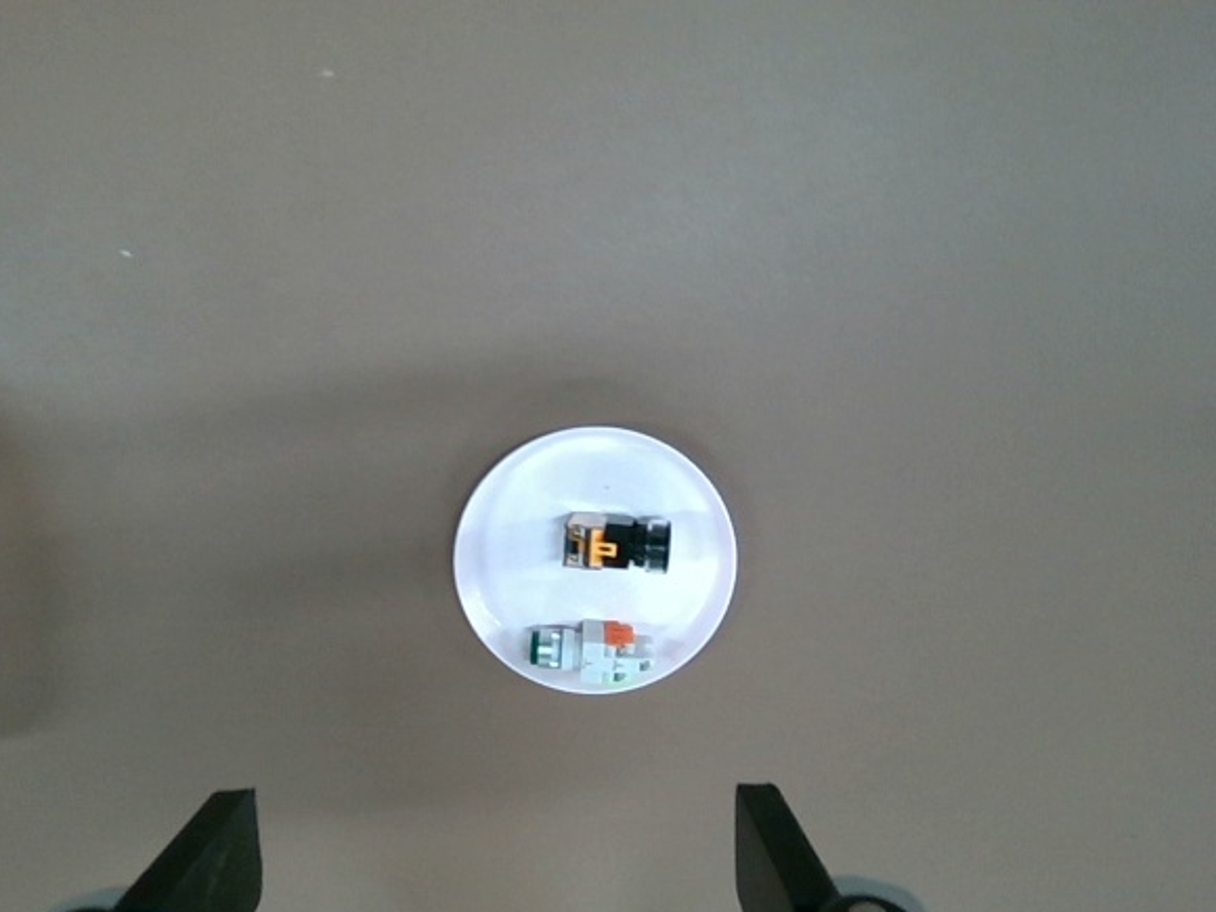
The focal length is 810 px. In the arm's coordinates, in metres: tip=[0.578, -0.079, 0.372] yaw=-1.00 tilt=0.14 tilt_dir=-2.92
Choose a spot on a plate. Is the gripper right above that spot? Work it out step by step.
Plate: at (514, 585)
Where the gripper would land: (555, 454)
Offset right in the picture ≈ -0.029 m
Offset up in the picture ≈ -0.091 m
Picture right, in the arm's axes = (cos(yaw), sin(yaw)) = (cos(-1.00), sin(-1.00)) = (0.540, -0.841)
Picture up, in the arm's axes = (-sin(yaw), cos(yaw)) = (0.841, 0.540)
Move = offset right * picture right + offset up * picture up = -0.029 * (0.540, -0.841) + (-0.091) * (0.841, 0.540) = (-0.092, -0.025) m
Goal = tip + move = (0.578, -0.079) + (-0.092, -0.025) = (0.486, -0.104) m
Length of the move = sqrt((-0.092)^2 + (-0.025)^2) = 0.095 m
Lined up (within 0.02 m)? 0.095 >= 0.02, so no
